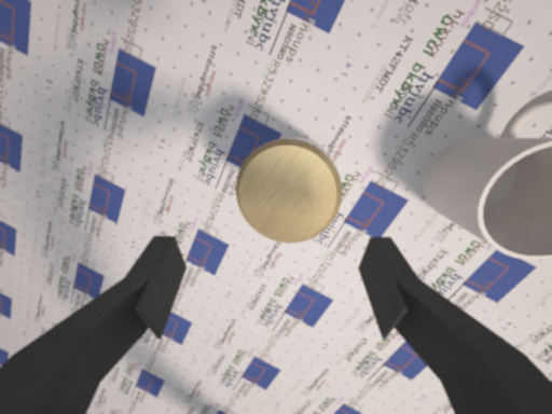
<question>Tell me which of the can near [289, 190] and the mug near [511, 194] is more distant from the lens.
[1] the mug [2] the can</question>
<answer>1</answer>
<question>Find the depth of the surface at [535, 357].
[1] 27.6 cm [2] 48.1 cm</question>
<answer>1</answer>
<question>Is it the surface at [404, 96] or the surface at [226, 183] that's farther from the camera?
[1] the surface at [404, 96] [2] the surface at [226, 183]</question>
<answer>2</answer>
